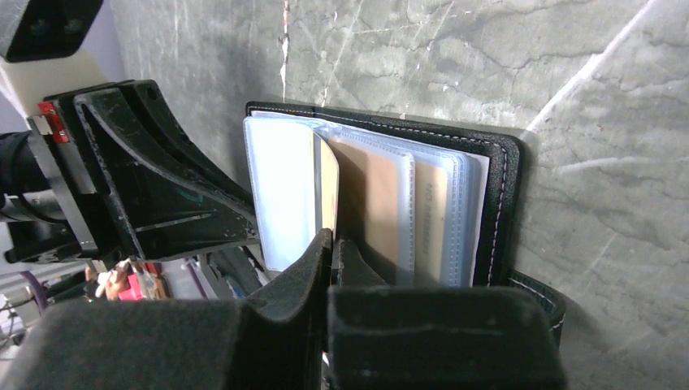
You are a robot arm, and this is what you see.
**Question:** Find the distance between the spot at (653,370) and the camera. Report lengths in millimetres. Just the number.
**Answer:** 84

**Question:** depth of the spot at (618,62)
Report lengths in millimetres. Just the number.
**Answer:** 75

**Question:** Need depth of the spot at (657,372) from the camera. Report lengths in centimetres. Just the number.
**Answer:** 8.4

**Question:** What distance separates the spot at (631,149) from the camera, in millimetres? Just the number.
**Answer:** 77

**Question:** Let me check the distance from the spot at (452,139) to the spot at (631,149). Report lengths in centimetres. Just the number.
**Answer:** 4.5

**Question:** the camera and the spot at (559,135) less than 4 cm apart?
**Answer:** Nope

